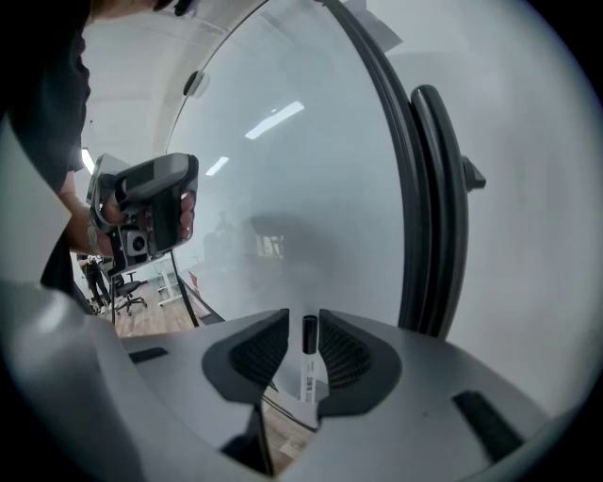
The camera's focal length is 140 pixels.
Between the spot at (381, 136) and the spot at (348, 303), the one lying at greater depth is the spot at (348, 303).
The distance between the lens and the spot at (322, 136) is 114 mm.
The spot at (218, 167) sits 222 mm from the camera.
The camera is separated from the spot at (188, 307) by 771 mm.
